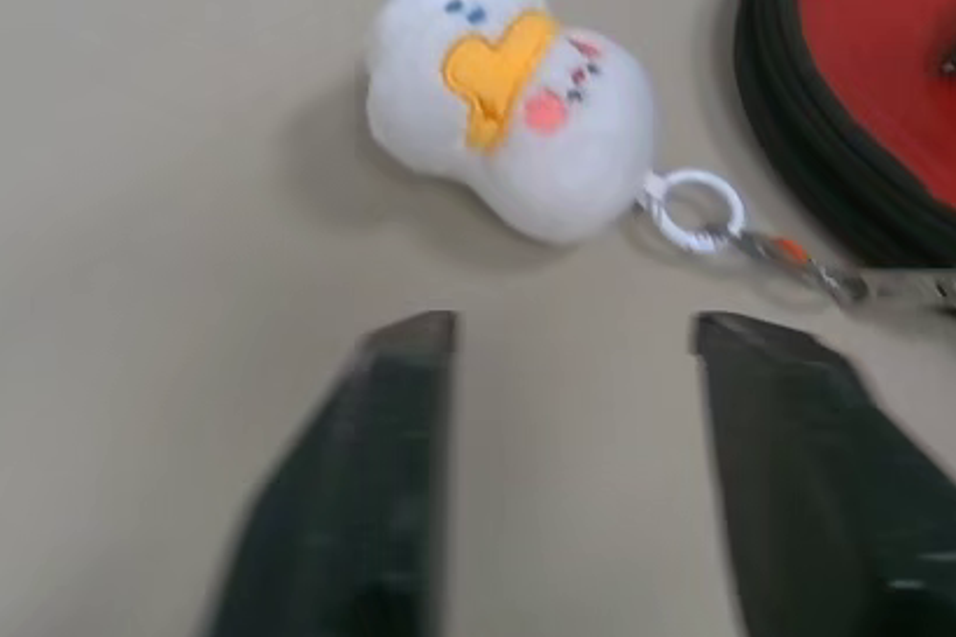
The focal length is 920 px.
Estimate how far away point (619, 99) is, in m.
0.197
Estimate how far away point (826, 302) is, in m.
0.206
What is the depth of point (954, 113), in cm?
22.4
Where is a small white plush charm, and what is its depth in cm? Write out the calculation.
Location: (507, 101)
Edge pixels: (377, 22), (647, 179)
Size in the image = √((647 − 377)² + (179 − 22)²) = 312 px
True size ≈ 6.9 cm
Distance from the camera = focal length × true size ÷ size in the image = 920 × 6.9 ÷ 312 = 20.3 cm
